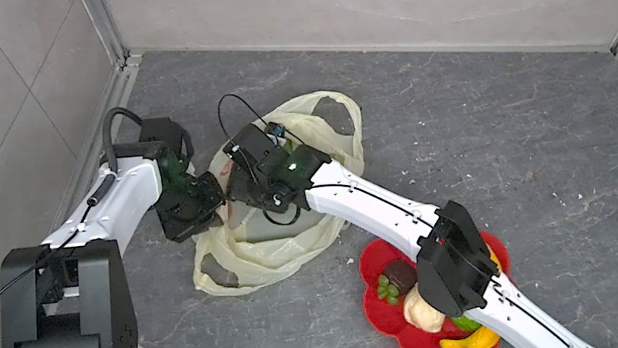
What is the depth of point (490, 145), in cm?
106.8
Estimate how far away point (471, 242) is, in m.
0.668
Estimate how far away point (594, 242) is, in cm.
93.6
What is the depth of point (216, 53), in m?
1.238
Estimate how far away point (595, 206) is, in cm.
98.6
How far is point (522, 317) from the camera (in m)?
0.666
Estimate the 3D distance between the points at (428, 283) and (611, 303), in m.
0.415
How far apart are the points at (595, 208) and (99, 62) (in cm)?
109.1
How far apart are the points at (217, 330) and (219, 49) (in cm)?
63.8
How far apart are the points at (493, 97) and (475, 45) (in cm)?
16.4
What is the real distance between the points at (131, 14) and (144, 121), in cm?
52.4
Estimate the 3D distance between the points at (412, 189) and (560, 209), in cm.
27.6
